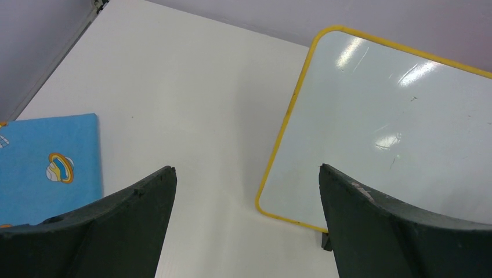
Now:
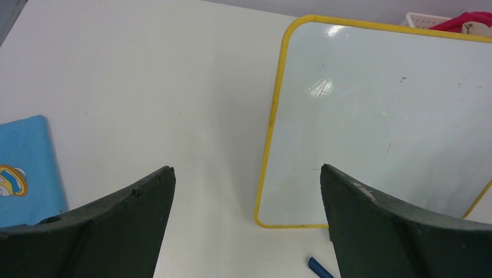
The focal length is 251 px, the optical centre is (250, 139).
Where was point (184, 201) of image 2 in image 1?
[208, 212]
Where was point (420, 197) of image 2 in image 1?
hidden
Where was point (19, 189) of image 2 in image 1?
[66, 177]
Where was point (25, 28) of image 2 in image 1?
[93, 37]
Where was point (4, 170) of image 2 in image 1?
[56, 158]
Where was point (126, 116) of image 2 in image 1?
[167, 124]
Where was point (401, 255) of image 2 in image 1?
on the gripper
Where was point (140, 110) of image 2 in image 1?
[179, 121]
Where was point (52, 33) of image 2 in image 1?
[114, 43]
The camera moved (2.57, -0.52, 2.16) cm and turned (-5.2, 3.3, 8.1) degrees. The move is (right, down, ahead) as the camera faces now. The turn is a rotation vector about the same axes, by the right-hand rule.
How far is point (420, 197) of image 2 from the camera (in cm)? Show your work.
In image 1: hidden, so can't triangulate
Depth: about 36.4 cm
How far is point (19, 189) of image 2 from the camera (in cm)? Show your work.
In image 1: (66, 177)
Lens distortion: small
With the camera's turn undone = (66, 177) rotated by (5.2, -3.3, -8.1) degrees = (52, 182)
Disparity in x = 52 - 19 = 33 px
Pixels from centre = 52 - 250 = -198 px
Depth = (focal length * move right - pixels from centre * move ahead) / disparity = (251 * 2.57 - (-198) * 2.16) / 33 = (645.07 - (-427.68)) / 33 = 1072.75 / 33 = 32.5 cm
